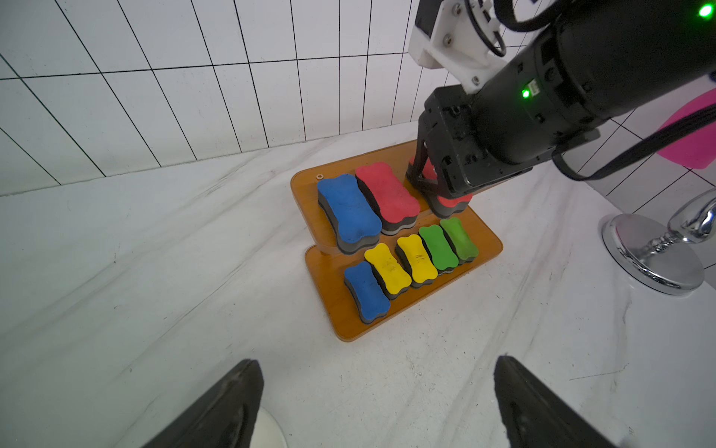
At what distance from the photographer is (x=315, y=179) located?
0.252 metres

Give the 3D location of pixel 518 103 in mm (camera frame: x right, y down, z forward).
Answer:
(77, -60, 132)

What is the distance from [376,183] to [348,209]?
4.0 centimetres

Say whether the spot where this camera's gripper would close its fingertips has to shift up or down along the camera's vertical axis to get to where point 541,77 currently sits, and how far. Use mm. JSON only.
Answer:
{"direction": "up", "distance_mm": 115}

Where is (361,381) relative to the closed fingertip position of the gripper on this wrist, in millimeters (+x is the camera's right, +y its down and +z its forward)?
(-10, 114, 187)

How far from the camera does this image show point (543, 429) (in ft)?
0.221

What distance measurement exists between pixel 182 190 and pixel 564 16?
489 mm

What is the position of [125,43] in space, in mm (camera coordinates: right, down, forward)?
(-302, -209, 309)

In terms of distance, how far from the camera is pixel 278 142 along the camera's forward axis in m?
0.507

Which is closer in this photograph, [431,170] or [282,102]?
[431,170]

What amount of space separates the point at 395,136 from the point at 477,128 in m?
0.424

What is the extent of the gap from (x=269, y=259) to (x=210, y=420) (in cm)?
30.1

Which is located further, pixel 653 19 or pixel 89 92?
pixel 89 92

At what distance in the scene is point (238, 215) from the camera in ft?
1.272

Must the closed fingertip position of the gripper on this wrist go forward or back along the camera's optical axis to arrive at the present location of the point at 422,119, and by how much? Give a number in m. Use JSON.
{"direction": "forward", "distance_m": 0.083}

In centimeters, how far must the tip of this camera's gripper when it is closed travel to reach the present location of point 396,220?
12.9

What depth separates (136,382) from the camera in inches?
10.14

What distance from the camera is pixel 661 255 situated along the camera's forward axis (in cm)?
41.8

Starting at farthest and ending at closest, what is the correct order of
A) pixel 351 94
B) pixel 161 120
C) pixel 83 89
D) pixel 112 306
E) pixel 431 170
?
1. pixel 351 94
2. pixel 161 120
3. pixel 83 89
4. pixel 112 306
5. pixel 431 170

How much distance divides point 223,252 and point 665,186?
82.7 centimetres

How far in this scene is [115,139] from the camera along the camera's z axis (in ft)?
1.204

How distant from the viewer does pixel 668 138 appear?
10.8 cm

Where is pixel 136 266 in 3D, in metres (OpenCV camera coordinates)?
(-0.303, 0.050, 0.324)

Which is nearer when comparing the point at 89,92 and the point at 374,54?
the point at 89,92

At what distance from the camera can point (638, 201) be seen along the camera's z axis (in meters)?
0.551

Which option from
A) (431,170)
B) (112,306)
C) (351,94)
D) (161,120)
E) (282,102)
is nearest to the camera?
(431,170)

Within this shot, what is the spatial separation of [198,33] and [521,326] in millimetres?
571
